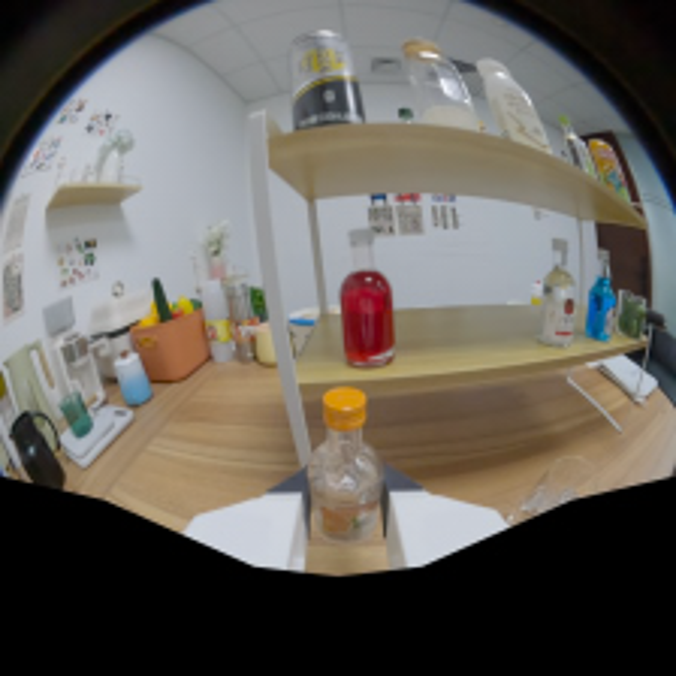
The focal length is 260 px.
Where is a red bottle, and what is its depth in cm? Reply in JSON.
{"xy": [363, 294], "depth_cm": 17.4}
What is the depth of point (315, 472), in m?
0.10
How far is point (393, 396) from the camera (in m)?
0.44
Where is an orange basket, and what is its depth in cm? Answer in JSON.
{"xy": [167, 351], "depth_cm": 52.3}
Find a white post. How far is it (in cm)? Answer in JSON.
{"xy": [258, 122], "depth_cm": 11.7}
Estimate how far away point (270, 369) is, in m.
0.59
